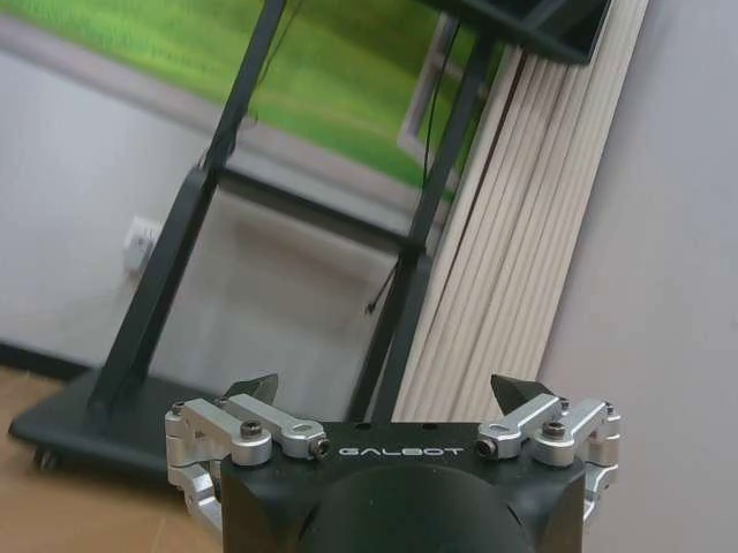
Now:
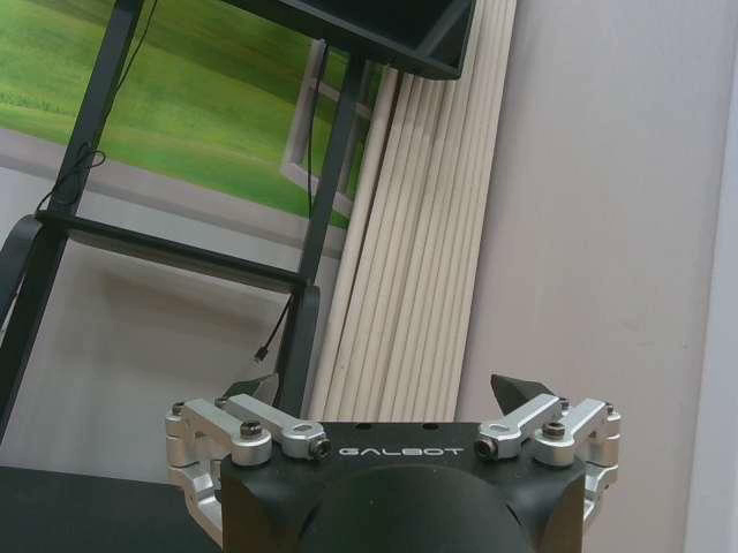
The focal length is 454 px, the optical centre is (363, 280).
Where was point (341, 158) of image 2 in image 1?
[460, 135]
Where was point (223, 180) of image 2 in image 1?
[346, 146]
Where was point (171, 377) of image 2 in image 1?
[285, 319]
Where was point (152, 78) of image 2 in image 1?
[293, 47]
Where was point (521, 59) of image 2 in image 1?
[649, 46]
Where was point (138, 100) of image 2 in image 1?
[280, 67]
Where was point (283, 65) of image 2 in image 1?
[410, 39]
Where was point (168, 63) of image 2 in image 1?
[308, 33]
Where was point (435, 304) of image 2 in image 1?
[530, 282]
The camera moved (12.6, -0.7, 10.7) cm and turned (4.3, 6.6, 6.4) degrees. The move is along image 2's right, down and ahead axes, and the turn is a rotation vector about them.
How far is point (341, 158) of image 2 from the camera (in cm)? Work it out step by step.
Same point in image 1: (460, 135)
Lens distortion: small
Without the rotation = (460, 135) rotated by (-4.3, -6.6, -6.4) degrees = (391, 167)
Parallax in x = 391 - 341 = 50 px
Pixels from centre = 391 - 363 = 28 px
Depth = (focal length × move right - pixels from centre × move ahead) / parallax = (454 × 12.6 - 28 × 10.7) / 50 = (5720.4 - 299.6) / 50 = 5420.8 / 50 = 108.4 cm
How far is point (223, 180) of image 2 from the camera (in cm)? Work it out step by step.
Same point in image 1: (346, 146)
Lens distortion: small
Without the rotation = (346, 146) rotated by (-4.3, -6.6, -6.4) degrees = (281, 186)
Parallax in x = 281 - 223 = 58 px
Pixels from centre = 281 - 363 = -82 px
Depth = (focal length × move right - pixels from centre × move ahead) / parallax = (454 × 12.6 - (-82) × 10.7) / 58 = (5720.4 - (-877.4)) / 58 = 6597.8 / 58 = 113.8 cm
